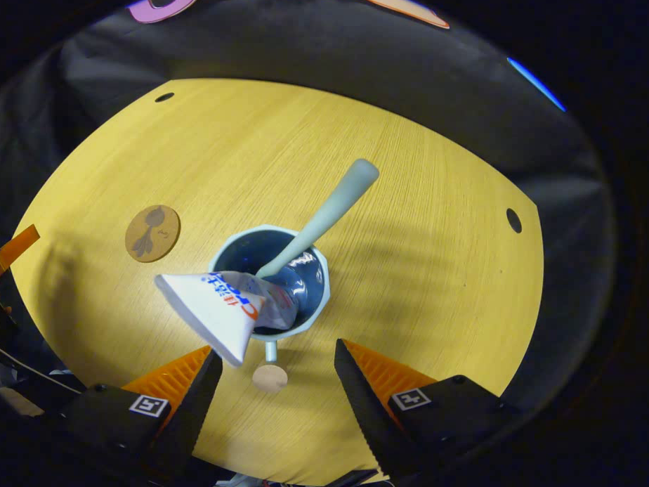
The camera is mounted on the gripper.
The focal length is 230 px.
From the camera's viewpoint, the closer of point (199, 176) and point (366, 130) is point (199, 176).
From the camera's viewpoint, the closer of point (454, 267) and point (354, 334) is point (354, 334).
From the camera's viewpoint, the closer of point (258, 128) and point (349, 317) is point (349, 317).
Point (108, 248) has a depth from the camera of 205 mm.
